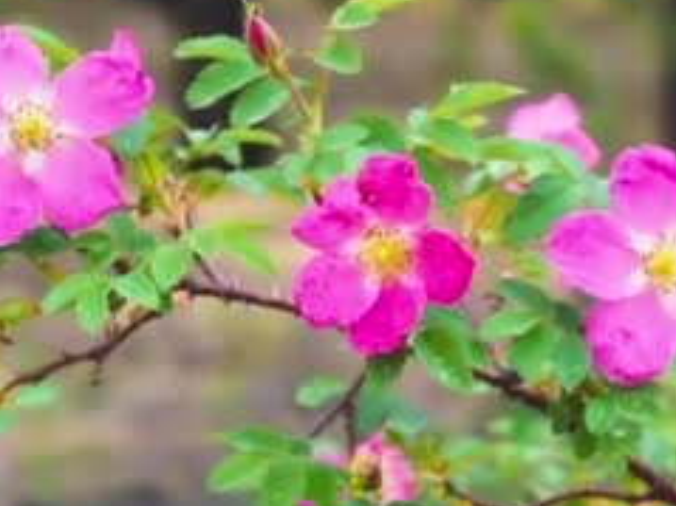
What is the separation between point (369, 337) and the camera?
1.84m

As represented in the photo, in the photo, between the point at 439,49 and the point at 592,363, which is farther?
the point at 439,49

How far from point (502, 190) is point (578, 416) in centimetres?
23

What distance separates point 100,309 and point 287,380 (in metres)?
5.71

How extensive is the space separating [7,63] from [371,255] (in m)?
0.30

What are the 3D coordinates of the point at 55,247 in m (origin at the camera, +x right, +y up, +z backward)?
(-0.21, 0.00, -1.91)

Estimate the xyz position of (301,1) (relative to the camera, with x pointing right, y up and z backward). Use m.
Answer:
(-0.29, 2.01, -20.55)

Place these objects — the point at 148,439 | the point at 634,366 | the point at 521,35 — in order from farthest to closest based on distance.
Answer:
the point at 148,439, the point at 521,35, the point at 634,366

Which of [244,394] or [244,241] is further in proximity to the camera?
[244,394]

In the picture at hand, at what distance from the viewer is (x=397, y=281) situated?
1831 millimetres

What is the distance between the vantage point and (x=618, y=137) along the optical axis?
512cm

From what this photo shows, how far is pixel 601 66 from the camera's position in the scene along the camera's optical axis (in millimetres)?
14720

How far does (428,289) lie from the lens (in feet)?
6.07

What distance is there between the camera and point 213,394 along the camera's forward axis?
24.1 ft

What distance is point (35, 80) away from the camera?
6.16ft

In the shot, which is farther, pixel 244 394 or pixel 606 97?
pixel 244 394

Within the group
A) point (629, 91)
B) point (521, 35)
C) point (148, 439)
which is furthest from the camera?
point (629, 91)

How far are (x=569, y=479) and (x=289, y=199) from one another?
1.50 feet

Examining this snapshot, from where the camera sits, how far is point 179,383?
24.8ft

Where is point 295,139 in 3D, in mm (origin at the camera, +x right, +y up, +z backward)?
(-35, 93, -2121)

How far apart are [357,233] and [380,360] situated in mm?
107

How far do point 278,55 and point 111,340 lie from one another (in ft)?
0.81

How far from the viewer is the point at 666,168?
6.17 feet
